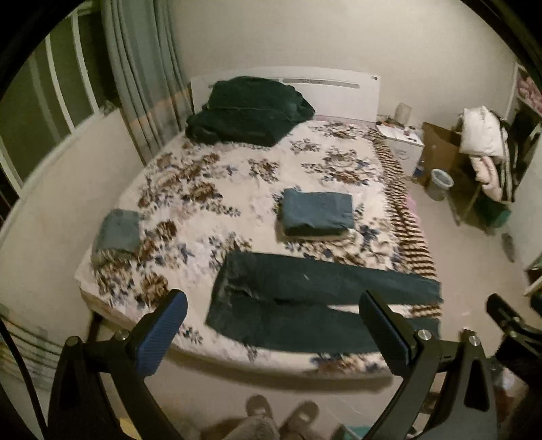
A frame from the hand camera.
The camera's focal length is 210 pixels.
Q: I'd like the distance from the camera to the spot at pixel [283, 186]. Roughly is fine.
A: 982 mm
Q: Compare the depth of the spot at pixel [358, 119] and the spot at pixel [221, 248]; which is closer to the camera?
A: the spot at pixel [221, 248]
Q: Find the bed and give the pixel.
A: [237, 176]
